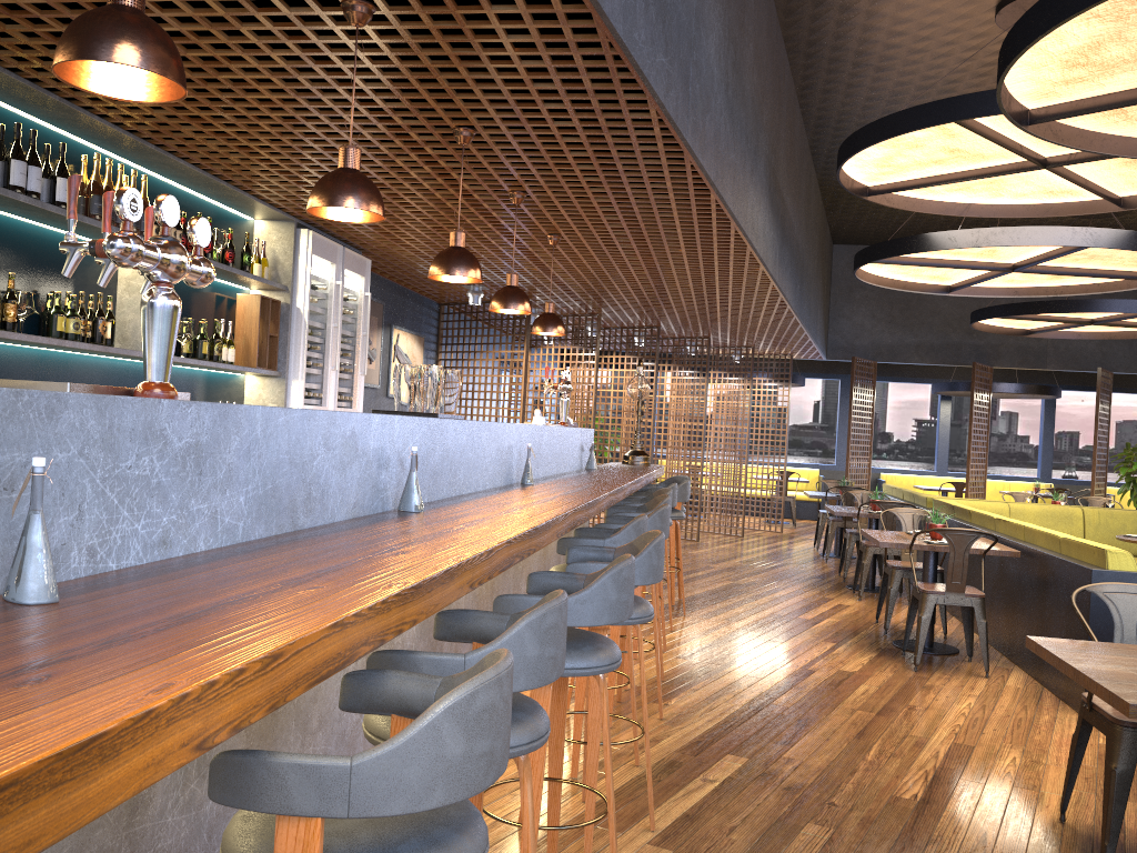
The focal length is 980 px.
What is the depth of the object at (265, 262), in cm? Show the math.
Endpoints: (263, 241), (266, 279)
True size ≈ 25.4 cm
Apparent size = √((266 − 263)² + (279 − 241)²) = 38 px
Distance from the camera = focal length × true size ÷ apparent size = 980 × 25.4 ÷ 38 = 655.1 cm
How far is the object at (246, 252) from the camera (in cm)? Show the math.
Endpoints: (247, 232), (245, 272)
True size ≈ 24.6 cm
Apparent size = √((247 − 245)² + (272 − 232)²) = 40 px
Distance from the camera = focal length × true size ÷ apparent size = 980 × 24.6 ÷ 40 = 602.7 cm
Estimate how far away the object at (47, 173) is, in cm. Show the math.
Endpoints: (50, 144), (46, 203)
True size ≈ 26.7 cm
Apparent size = √((50 − 46)² + (203 − 144)²) = 59 px
Distance from the camera = focal length × true size ÷ apparent size = 980 × 26.7 ÷ 59 = 443.5 cm
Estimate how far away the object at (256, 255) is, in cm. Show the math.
Endpoints: (255, 237), (257, 276)
True size ≈ 25.5 cm
Apparent size = √((257 − 255)² + (276 − 237)²) = 39 px
Distance from the camera = focal length × true size ÷ apparent size = 980 × 25.5 ÷ 39 = 640.8 cm
